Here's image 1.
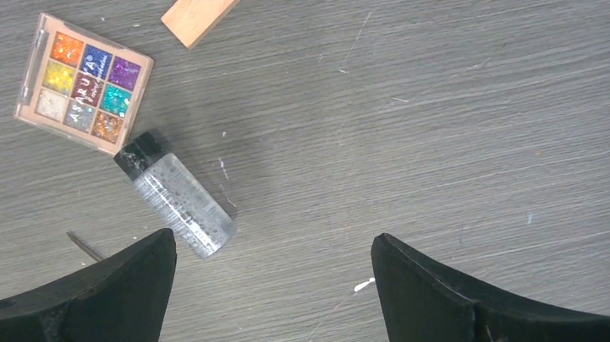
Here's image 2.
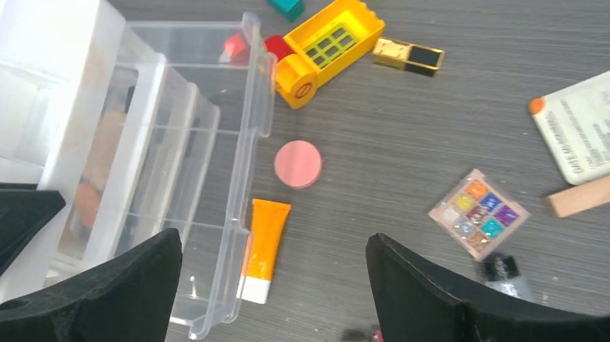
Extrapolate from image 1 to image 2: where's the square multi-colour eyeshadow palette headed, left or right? Right.
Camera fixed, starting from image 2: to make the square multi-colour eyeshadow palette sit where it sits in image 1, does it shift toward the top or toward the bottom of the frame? Toward the top.
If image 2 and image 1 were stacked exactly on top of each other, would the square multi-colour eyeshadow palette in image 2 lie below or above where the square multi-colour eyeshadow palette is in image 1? Below.
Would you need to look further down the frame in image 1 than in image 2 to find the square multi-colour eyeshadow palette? No.
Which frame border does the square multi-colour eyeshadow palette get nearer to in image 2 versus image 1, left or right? Right.
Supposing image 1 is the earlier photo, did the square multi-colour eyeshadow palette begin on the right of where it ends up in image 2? No.
